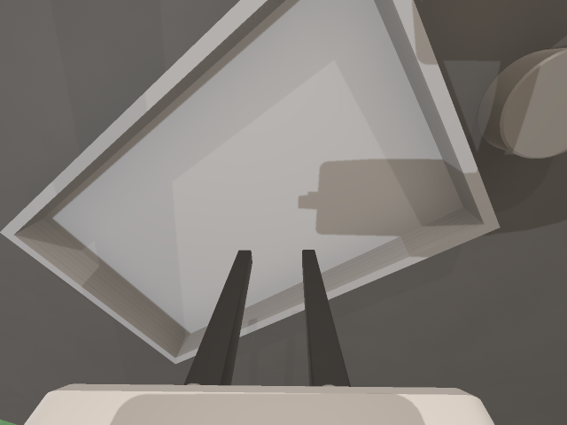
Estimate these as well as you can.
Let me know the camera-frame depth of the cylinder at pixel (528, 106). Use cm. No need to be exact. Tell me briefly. It's roughly 14 cm from the lens.
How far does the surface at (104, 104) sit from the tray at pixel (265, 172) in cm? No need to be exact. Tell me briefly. I'd say 12 cm.
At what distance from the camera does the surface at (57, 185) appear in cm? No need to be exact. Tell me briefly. Depth: 18 cm.
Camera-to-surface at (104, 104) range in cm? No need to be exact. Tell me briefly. Maybe 18 cm.
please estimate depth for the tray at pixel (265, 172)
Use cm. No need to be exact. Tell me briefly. The camera is 19 cm from the tray at pixel (265, 172).
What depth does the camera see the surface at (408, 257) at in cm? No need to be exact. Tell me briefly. It's 18 cm away.
